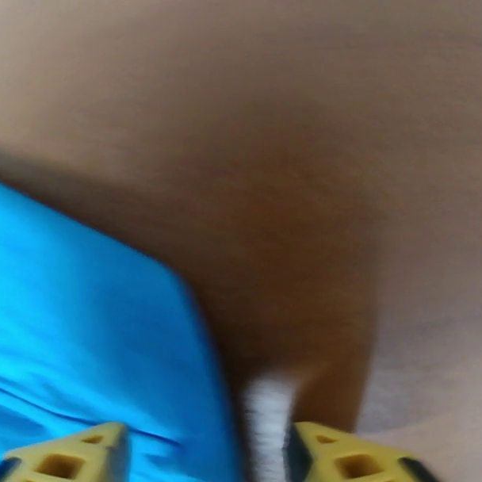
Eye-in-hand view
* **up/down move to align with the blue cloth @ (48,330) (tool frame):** 1 in up
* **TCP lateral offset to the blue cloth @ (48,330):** 2 in to the left
